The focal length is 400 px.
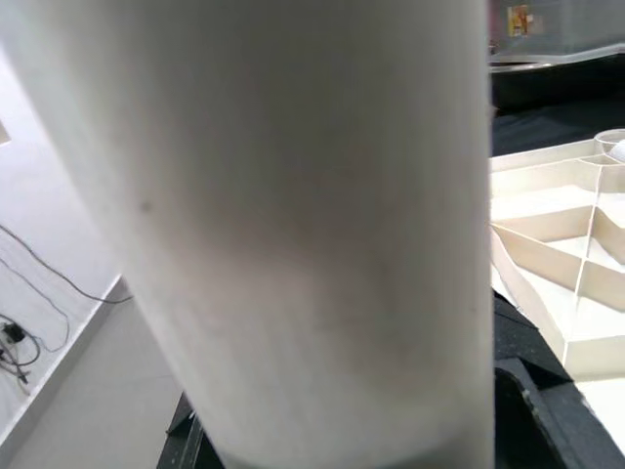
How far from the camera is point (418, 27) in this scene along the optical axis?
4.6 centimetres

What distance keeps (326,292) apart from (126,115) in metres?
0.03

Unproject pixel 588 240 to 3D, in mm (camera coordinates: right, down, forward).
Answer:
(193, 7, 277)

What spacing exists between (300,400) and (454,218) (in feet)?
0.12

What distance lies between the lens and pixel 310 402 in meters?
0.06

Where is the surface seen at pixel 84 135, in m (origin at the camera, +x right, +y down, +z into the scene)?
(-0.029, -0.012, 0.050)

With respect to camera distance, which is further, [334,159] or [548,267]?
[548,267]

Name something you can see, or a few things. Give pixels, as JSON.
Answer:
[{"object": "ribbed underside", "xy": [558, 244]}]

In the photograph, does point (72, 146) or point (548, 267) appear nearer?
point (72, 146)

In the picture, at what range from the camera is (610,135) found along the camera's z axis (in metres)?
0.35

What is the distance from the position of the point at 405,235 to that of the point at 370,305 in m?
0.01

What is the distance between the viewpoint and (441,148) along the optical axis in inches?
2.07

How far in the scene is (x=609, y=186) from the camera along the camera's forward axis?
0.34m

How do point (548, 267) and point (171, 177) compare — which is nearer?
point (171, 177)

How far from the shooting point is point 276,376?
60mm

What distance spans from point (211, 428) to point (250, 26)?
6.1 centimetres

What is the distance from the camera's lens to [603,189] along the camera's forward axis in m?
0.34

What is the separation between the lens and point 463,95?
0.173 feet
